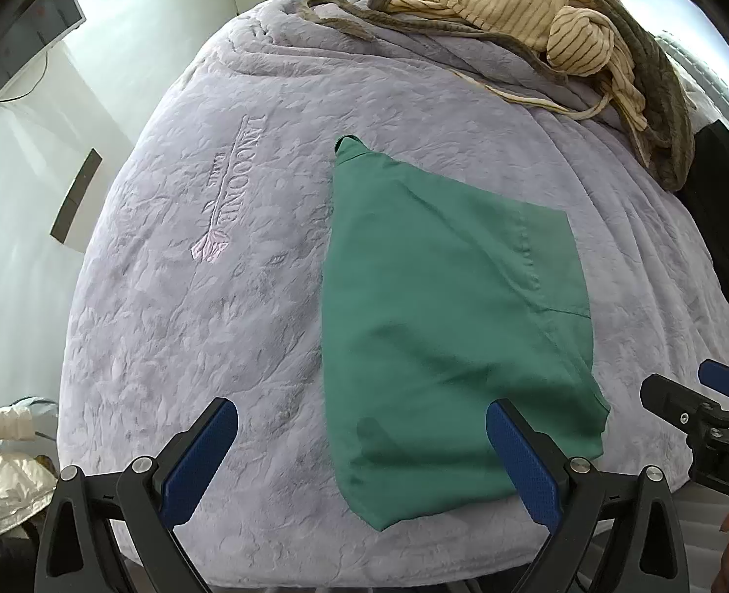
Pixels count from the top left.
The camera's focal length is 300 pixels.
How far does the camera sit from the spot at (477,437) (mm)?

207 mm

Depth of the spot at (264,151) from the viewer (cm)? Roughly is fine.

38 cm

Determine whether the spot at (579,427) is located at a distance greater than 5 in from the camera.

Yes

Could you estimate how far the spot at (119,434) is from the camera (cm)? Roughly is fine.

23 cm

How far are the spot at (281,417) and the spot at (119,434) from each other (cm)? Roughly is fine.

21 cm

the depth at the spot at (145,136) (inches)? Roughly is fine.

15 in

